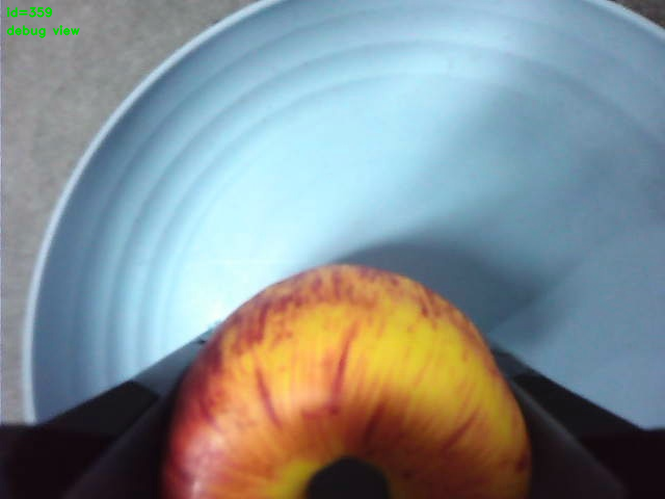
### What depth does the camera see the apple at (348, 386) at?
Approx. 7.0 cm.

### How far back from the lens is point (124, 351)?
Approx. 13.2 cm.

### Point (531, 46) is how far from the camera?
Approx. 11.5 cm.

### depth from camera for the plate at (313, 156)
Approx. 12.9 cm.

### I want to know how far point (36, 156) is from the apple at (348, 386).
Approx. 12.8 cm.

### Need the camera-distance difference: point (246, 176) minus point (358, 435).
Approx. 6.1 cm.

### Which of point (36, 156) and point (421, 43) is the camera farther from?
Point (36, 156).

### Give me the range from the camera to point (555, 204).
Approx. 12.3 cm.

